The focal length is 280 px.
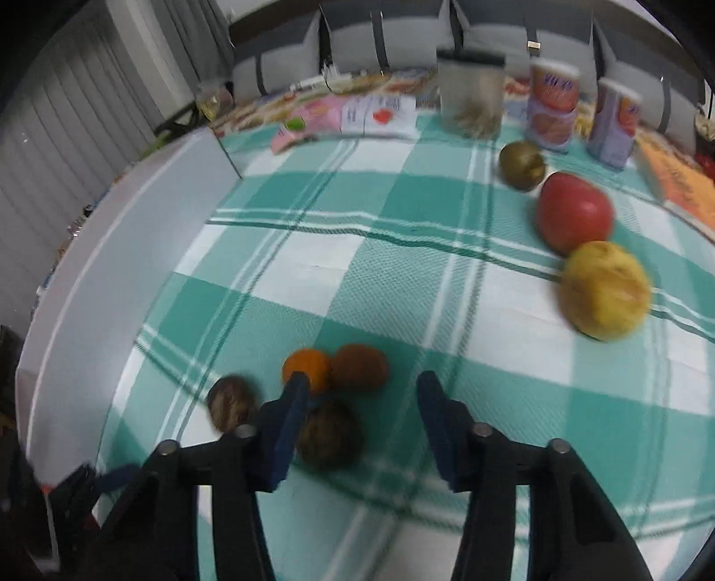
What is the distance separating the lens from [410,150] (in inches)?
10.99

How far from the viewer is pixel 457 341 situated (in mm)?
160

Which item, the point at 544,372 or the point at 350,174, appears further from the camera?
the point at 350,174

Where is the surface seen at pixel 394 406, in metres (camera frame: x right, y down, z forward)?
(0.019, 0.057, 0.150)

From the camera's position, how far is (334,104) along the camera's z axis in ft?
1.021

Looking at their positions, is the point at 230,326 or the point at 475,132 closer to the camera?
the point at 230,326

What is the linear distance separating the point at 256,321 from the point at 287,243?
7.9 cm

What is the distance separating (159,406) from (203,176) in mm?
271

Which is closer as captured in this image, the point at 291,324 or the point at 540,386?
the point at 540,386

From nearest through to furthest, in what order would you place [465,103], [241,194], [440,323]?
1. [440,323]
2. [465,103]
3. [241,194]

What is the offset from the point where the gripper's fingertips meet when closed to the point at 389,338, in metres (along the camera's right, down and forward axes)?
(0.016, -0.017, 0.042)

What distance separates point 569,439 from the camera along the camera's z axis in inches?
4.41

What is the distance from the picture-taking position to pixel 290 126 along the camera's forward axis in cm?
32.2

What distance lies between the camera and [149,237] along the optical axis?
0.235 meters

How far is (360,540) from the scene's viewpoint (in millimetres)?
112

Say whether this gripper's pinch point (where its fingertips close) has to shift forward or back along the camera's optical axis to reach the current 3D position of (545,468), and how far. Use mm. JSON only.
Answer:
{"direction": "back", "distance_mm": 71}

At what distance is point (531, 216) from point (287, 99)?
107.3 cm

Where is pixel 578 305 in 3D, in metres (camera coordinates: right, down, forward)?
(0.132, -0.001, 0.130)

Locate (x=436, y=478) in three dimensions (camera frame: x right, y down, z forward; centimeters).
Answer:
(4.0, 9.2, 12.3)

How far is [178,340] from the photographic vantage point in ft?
0.702

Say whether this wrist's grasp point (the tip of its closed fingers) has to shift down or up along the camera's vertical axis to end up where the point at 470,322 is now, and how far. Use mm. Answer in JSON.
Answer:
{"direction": "up", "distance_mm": 27}

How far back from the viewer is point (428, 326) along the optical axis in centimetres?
17.0

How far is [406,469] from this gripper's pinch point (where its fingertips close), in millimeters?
57

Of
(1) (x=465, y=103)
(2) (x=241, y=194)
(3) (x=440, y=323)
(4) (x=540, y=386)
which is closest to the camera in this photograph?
(4) (x=540, y=386)

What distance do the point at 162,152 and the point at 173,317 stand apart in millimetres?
285

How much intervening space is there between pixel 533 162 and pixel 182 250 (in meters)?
0.388

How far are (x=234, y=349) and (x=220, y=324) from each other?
33mm
